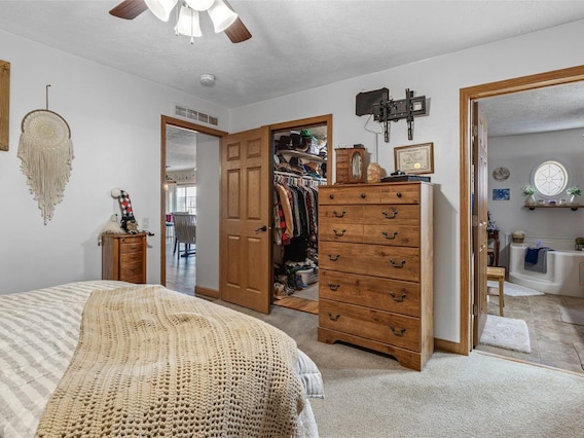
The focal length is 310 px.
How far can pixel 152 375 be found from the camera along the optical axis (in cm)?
79

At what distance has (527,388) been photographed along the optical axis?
2.10 meters

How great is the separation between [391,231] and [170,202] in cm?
960

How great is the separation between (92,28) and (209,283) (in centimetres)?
301

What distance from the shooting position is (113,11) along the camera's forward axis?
1657 millimetres

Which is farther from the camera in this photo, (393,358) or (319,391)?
(393,358)

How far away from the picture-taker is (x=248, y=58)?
2.67 meters

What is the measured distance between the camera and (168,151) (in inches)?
285

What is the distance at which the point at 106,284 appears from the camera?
1.84 meters

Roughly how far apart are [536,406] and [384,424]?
0.96 meters

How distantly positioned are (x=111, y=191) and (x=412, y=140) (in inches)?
109

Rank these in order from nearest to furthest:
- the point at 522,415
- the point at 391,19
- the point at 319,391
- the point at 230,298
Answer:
the point at 319,391 < the point at 522,415 < the point at 391,19 < the point at 230,298

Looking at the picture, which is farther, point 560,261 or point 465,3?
point 560,261

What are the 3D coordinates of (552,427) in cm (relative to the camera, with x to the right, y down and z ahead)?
(141, 113, 173)

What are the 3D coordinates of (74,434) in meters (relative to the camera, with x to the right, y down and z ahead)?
(-0.44, 0.44, 0.62)

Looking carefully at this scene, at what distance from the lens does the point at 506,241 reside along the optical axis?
220 inches

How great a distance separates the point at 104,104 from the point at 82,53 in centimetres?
41

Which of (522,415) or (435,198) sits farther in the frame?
(435,198)

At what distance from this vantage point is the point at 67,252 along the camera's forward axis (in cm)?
254

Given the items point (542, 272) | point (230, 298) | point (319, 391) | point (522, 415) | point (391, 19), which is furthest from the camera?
point (542, 272)

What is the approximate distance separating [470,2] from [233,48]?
1675mm

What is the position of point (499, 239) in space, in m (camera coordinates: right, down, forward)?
(3.60, 0.35, 5.56)

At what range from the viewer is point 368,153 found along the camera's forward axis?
3.04 metres
